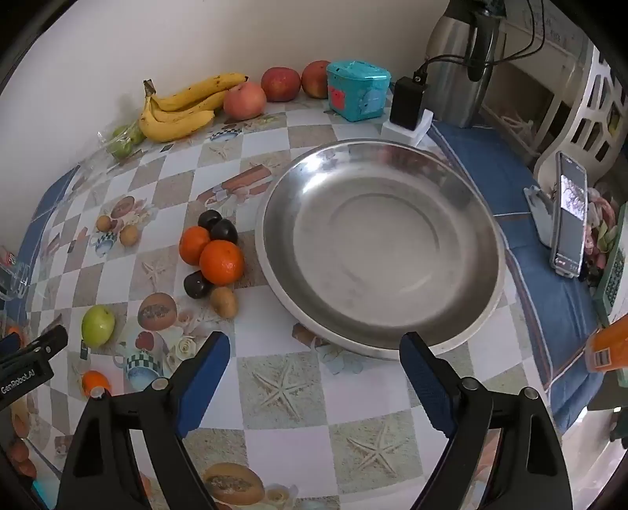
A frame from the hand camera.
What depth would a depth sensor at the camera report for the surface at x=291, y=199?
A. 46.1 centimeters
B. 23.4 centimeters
B. 23.4 centimeters
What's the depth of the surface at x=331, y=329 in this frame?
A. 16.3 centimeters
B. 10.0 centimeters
A. 16.3 centimeters
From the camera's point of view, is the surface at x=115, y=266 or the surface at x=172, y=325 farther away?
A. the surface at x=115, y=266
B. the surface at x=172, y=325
A. the surface at x=115, y=266
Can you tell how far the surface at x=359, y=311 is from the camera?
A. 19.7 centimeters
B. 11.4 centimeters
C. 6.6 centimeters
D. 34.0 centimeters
A. 19.7 centimeters
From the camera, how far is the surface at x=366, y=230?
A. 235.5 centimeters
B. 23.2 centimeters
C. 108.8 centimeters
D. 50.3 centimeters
B. 23.2 centimeters
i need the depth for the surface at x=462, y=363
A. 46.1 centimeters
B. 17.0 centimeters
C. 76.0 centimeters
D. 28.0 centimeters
B. 17.0 centimeters
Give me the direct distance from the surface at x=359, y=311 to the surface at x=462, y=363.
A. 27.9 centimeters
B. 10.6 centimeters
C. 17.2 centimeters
B. 10.6 centimeters
